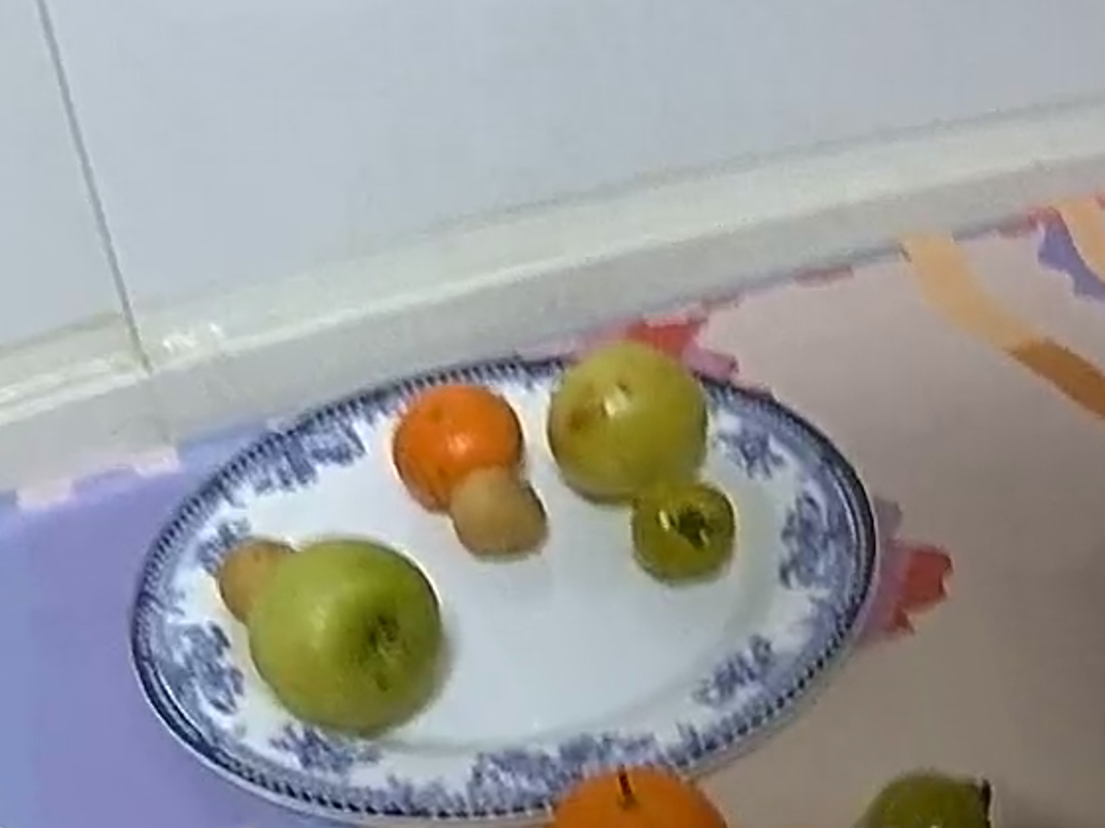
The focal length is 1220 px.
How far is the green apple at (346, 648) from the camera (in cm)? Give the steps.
Real size ≈ 4.8 cm
Edges: (346, 538), (346, 732)
Size in pixels = 732 - 538 = 194 px
Depth = focal length · real size / size in pixels = 1220 · 4.8 / 194 = 30.2 cm
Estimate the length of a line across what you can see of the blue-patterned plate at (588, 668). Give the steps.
Real size ≈ 21.5 cm
Edges: (147, 693), (858, 483)
Size in pixels = √((858 - 147)² + (693 - 483)²) = 741 px
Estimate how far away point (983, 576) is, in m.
0.32
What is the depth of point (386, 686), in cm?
29.7
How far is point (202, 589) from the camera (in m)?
0.36
